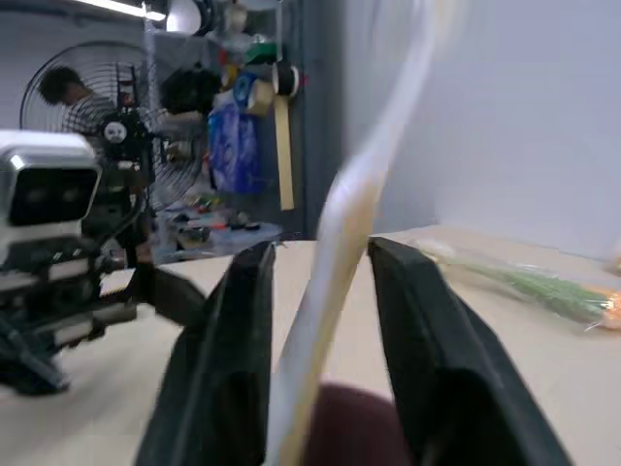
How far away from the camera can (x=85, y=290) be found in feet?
0.687

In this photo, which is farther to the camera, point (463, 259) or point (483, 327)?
point (463, 259)

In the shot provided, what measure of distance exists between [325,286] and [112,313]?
0.549ft

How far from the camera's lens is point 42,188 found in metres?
0.190

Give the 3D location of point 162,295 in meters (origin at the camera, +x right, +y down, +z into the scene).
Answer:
(-0.077, 0.035, 0.207)

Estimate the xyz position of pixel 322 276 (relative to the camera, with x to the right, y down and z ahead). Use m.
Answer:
(0.004, 0.011, 0.095)

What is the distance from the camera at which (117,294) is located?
0.221m

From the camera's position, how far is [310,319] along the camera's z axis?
0.315 ft

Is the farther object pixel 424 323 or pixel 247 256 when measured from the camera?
pixel 247 256

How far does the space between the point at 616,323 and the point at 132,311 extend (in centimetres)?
42.2

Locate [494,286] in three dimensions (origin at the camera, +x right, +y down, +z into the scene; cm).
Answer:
(23.7, 7.0, 47.8)

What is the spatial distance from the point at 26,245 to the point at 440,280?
0.211 meters

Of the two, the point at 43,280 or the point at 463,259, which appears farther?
the point at 463,259

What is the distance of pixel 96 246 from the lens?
221 millimetres

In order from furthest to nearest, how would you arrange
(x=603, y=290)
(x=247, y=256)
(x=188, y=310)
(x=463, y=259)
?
(x=463, y=259), (x=603, y=290), (x=188, y=310), (x=247, y=256)

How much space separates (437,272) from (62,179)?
0.195 m

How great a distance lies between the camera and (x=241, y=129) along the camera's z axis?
1.239 metres

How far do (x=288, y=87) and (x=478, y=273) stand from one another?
718 millimetres

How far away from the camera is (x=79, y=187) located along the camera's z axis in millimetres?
204

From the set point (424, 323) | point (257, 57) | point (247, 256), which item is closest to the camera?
point (424, 323)

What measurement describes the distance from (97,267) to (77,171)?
55 mm

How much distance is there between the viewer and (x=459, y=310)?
6.5 centimetres

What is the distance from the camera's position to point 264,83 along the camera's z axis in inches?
41.92
